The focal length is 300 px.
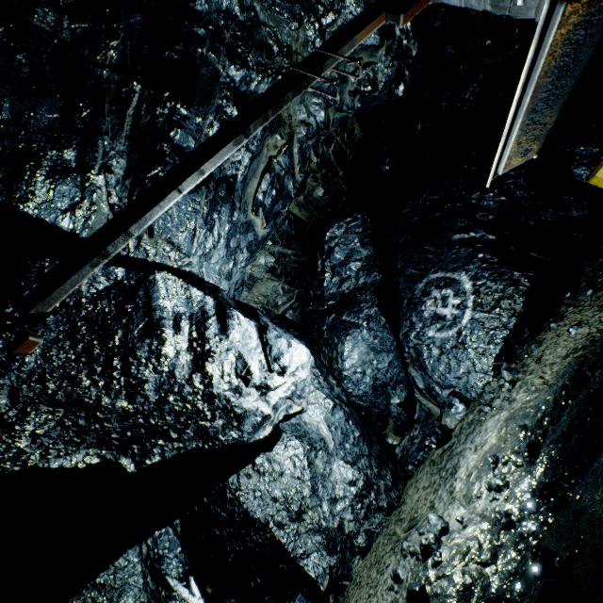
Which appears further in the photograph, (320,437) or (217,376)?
(320,437)

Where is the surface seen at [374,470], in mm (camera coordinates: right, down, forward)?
(1695, 3927, 7000)

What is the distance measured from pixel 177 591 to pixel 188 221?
18.9ft

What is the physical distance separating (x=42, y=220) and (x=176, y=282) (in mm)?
1342

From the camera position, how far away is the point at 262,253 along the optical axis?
304 inches

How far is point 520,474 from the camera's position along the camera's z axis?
3850 millimetres

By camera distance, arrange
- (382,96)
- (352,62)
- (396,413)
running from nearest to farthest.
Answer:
(352,62) → (382,96) → (396,413)

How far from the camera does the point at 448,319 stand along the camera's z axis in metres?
7.94

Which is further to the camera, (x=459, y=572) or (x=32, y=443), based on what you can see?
(x=459, y=572)

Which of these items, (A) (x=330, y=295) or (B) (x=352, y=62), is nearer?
(B) (x=352, y=62)

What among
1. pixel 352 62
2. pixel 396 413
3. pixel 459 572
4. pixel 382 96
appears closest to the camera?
pixel 352 62

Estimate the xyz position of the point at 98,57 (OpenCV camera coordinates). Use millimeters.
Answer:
(-2132, -2558, 3166)

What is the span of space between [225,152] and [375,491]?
23.4 feet

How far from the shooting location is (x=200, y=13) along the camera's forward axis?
3639 mm

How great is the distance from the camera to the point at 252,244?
6.19 m

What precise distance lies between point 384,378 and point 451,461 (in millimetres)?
2910

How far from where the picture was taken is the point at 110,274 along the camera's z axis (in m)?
2.78

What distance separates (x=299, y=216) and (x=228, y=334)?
5592 mm

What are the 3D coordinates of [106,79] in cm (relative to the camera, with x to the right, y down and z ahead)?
(-210, -240, 326)

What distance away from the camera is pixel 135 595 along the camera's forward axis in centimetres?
455

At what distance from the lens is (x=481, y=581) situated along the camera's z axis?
3.11m

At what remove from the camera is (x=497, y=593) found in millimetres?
2855

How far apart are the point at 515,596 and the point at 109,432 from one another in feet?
12.8
